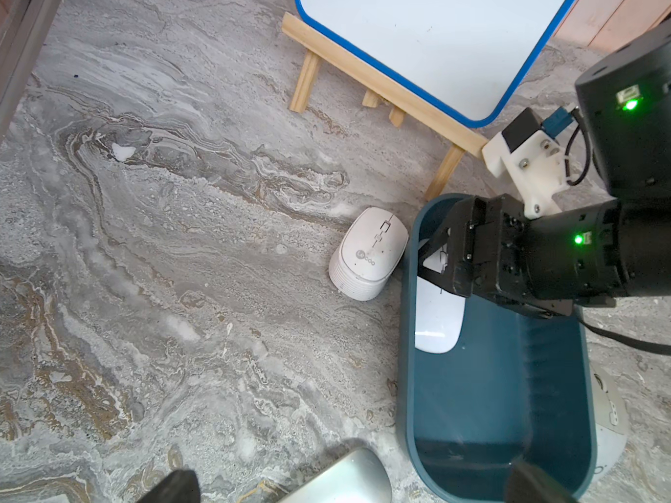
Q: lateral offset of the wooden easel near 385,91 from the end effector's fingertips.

Right by 2.7 centimeters

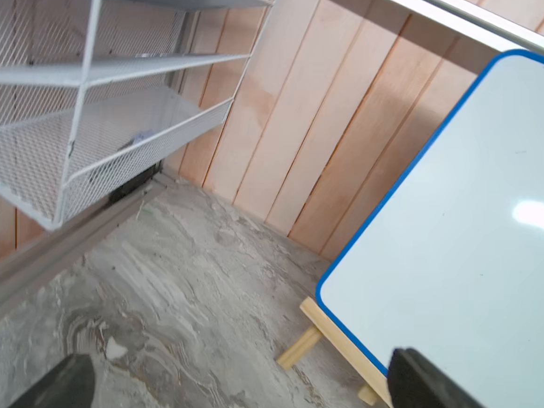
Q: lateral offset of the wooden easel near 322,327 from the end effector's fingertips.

Right by 7.8 centimeters

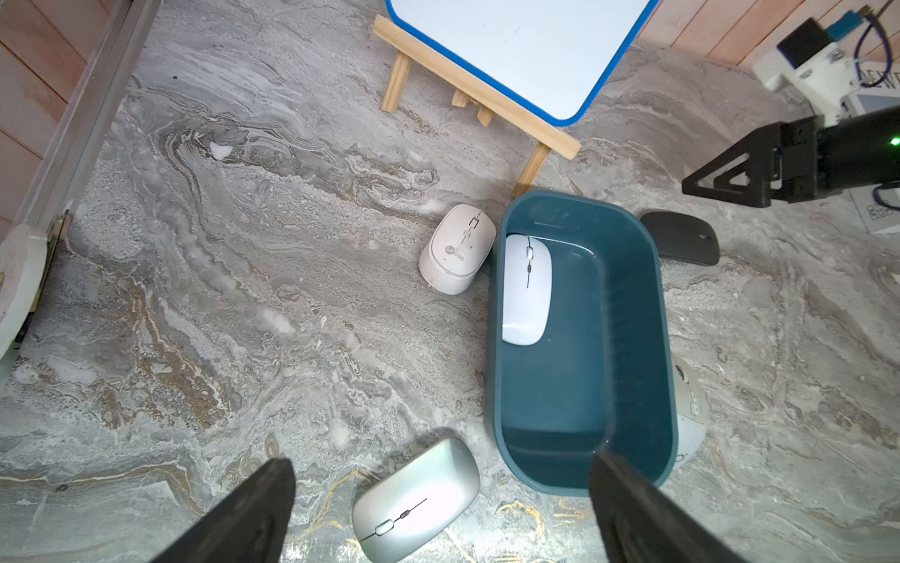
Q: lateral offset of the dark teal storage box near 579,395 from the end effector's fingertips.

Right by 13.7 centimeters

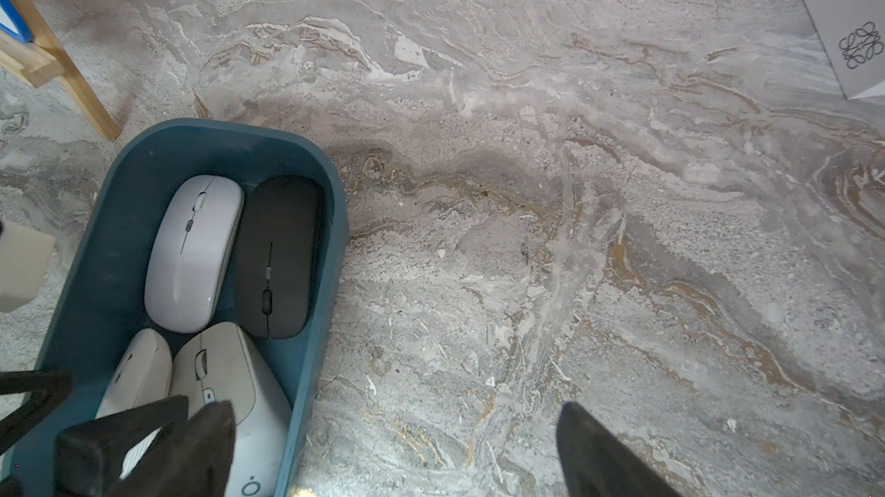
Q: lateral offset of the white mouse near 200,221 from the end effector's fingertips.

Left by 14.5 centimeters

